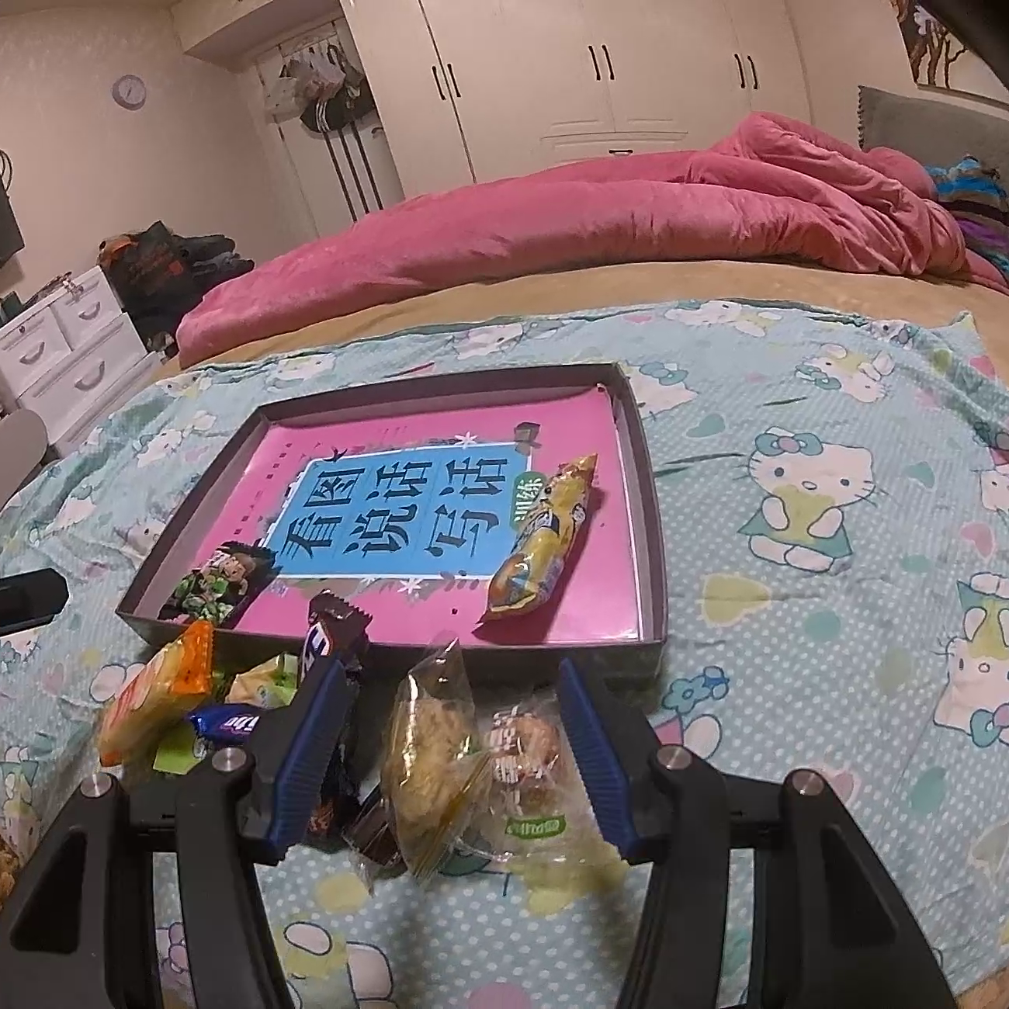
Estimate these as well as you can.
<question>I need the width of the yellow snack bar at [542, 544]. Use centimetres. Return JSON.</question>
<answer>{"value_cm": 2.6}</answer>
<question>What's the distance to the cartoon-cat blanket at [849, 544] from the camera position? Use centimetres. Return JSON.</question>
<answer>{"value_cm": 19.0}</answer>
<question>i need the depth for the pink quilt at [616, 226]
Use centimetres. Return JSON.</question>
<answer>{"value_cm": 52.9}</answer>
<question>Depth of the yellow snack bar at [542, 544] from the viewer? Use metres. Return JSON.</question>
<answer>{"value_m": 0.211}</answer>
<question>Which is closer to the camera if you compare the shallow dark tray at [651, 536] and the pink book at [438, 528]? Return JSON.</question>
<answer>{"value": "shallow dark tray"}</answer>
